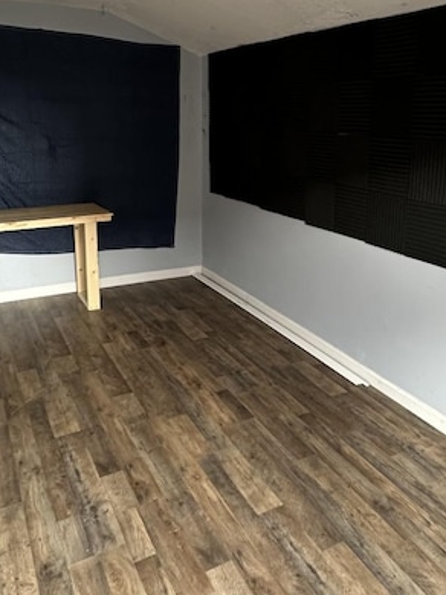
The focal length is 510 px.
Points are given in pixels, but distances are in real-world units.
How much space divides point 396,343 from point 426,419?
0.41m

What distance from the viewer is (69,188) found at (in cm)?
418

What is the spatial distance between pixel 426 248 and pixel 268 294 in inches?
63.9

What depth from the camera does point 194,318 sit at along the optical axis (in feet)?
12.9

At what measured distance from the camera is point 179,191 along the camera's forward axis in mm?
4642

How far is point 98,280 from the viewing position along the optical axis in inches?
166

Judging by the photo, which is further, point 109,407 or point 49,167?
point 49,167

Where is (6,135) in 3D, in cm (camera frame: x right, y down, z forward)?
(-161, -125, 384)

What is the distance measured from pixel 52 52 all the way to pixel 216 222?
1.87 meters

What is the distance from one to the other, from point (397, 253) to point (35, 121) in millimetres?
2896

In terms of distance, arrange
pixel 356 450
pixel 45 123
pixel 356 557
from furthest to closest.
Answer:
pixel 45 123 > pixel 356 450 > pixel 356 557

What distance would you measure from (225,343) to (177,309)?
2.36 feet

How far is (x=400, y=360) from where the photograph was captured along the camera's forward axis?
2760 millimetres

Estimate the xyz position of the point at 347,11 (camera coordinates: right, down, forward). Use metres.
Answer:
(0.67, -1.55, 2.51)

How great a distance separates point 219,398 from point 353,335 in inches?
35.2

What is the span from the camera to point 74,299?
4345 mm

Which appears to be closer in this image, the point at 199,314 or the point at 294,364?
the point at 294,364

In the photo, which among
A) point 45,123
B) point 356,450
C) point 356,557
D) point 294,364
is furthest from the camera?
point 45,123

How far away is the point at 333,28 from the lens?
2.79 metres

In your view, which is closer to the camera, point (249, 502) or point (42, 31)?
point (249, 502)

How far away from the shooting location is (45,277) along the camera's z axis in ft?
14.3

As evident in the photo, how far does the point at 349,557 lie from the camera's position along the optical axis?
75.5 inches

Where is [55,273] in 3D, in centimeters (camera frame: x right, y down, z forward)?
(-137, -25, 438)
